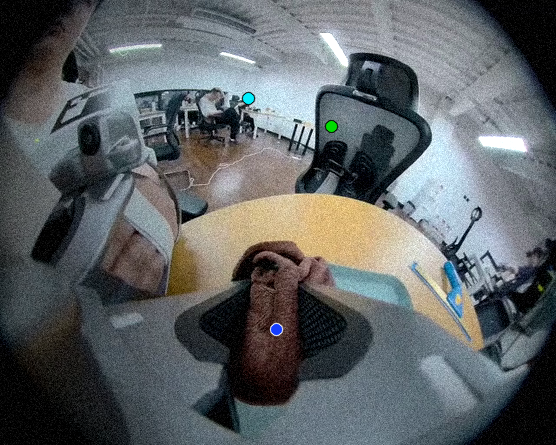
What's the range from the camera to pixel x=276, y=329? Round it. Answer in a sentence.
From where the picture was taken, pixel x=276, y=329 is about 8 cm away.
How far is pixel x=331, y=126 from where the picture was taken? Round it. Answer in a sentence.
The estimated depth of pixel x=331, y=126 from the camera is 53 cm.
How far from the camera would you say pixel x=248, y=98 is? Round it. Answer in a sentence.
The camera depth at pixel x=248, y=98 is 341 cm.
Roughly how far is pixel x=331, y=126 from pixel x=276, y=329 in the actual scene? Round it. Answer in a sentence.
The segment joining pixel x=331, y=126 and pixel x=276, y=329 has a length of 75 cm.
